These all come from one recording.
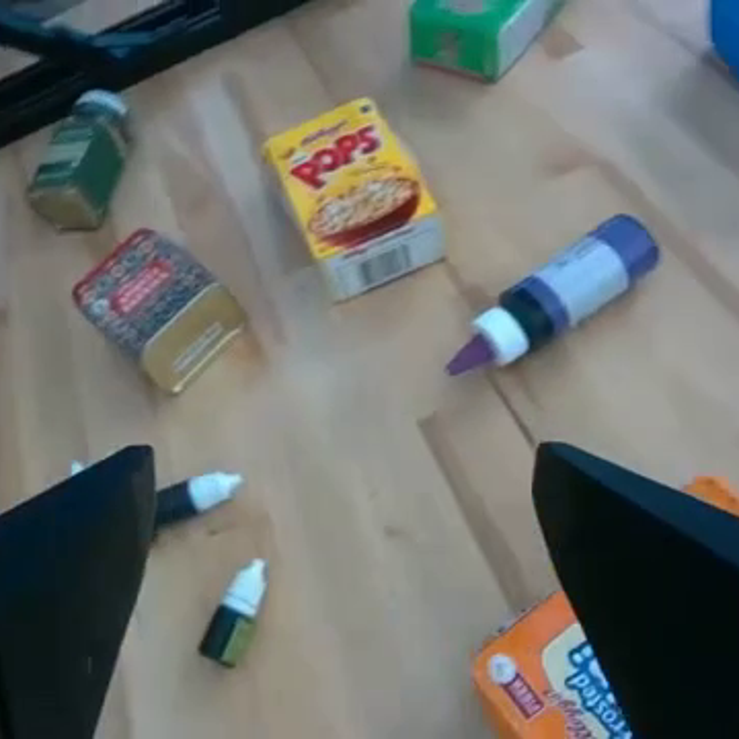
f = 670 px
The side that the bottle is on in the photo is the right.
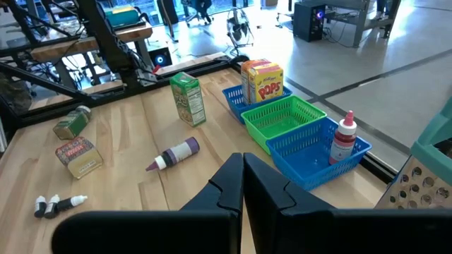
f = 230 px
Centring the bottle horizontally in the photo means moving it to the left.
